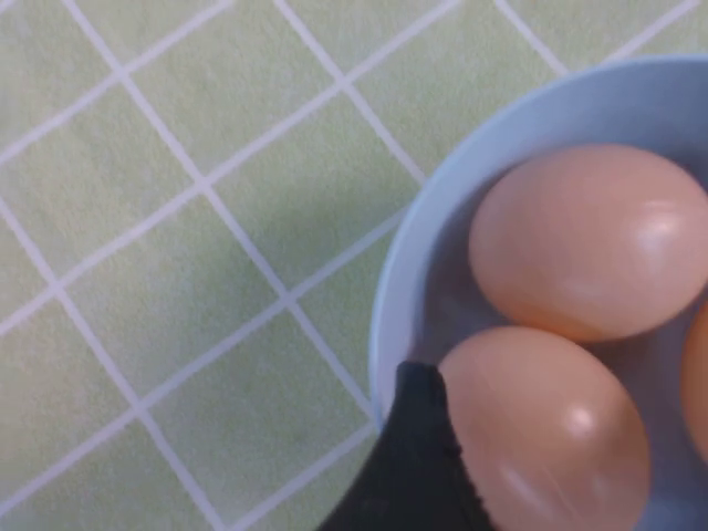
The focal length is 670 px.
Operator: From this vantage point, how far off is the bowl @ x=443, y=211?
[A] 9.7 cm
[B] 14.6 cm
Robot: [B] 14.6 cm
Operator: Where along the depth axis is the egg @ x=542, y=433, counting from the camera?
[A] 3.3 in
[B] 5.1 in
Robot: [B] 5.1 in
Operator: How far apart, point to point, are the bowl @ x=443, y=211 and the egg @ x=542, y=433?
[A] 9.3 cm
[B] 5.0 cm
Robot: [B] 5.0 cm
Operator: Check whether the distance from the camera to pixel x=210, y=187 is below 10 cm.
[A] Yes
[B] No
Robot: [B] No
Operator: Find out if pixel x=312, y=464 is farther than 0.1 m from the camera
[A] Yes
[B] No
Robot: [A] Yes
